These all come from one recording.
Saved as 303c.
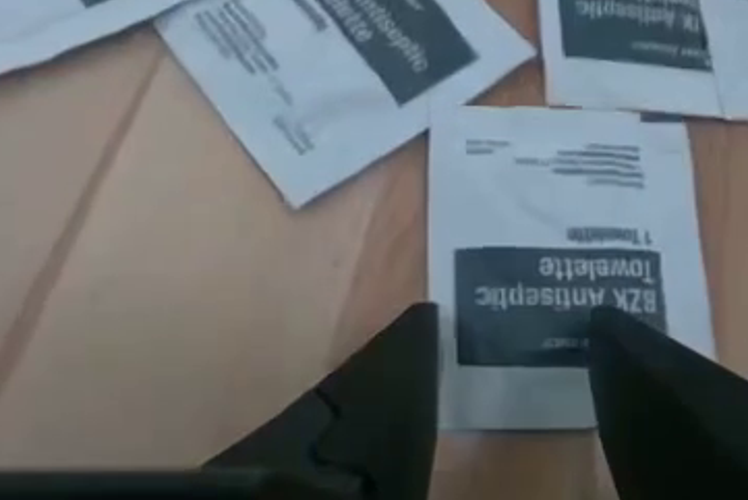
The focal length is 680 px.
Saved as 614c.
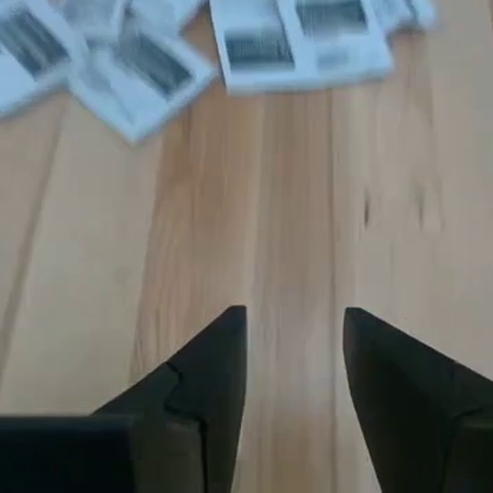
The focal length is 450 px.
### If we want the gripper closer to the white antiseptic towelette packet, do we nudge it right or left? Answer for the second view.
Left

